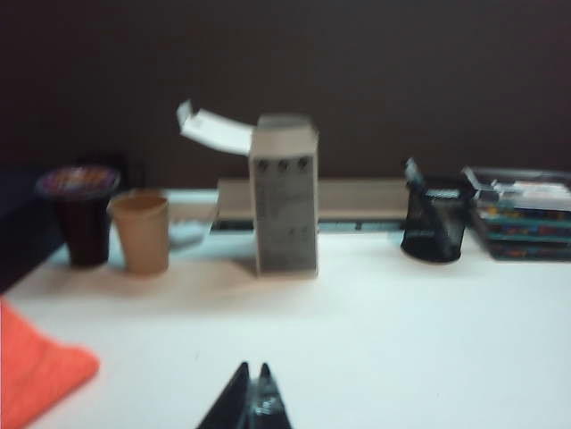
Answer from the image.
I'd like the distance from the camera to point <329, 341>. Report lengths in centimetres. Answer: Point <329, 341> sits about 41.9cm away.
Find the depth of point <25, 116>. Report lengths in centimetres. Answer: About 71.3cm.
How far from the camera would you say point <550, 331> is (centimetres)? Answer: Roughly 42.7cm from the viewpoint.
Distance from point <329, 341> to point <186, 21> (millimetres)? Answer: Looks like 537mm.
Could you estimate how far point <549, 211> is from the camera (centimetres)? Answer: Maybe 59.1cm.
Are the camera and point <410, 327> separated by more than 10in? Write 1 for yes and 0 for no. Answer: 1
